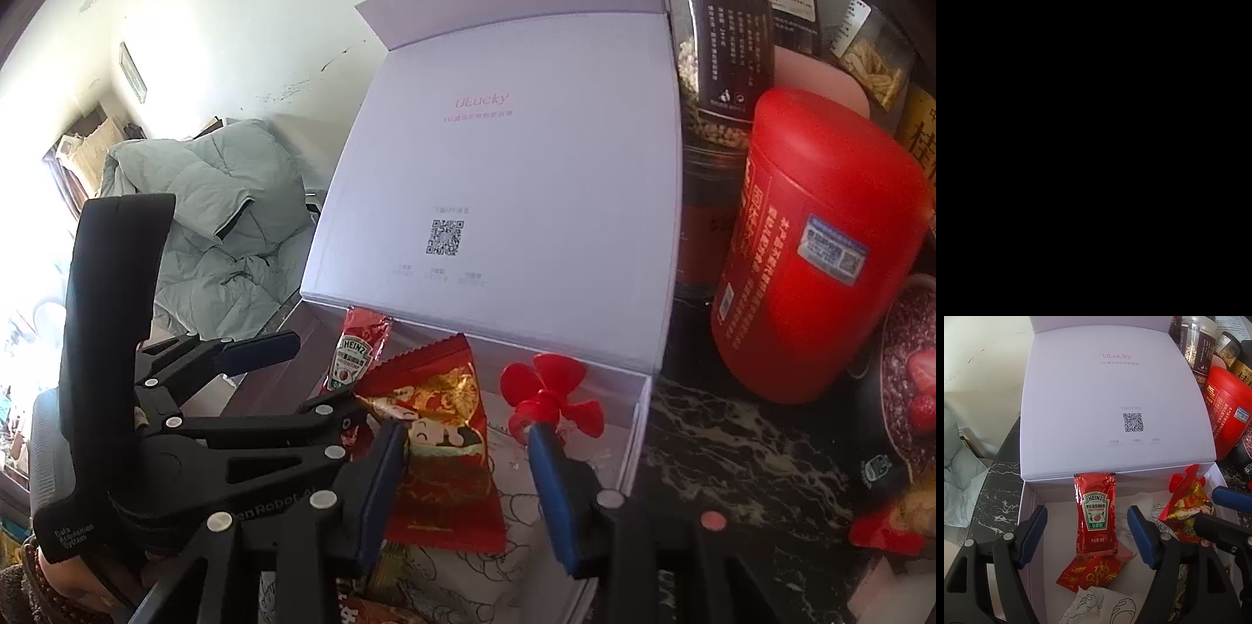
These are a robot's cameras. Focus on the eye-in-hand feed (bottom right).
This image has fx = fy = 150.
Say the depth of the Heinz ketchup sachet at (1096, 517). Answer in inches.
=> 4.7
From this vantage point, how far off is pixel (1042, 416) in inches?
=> 5.0
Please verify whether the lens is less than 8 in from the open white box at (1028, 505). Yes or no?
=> yes
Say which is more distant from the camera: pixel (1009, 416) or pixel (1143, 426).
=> pixel (1009, 416)
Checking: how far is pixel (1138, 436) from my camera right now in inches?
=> 5.2
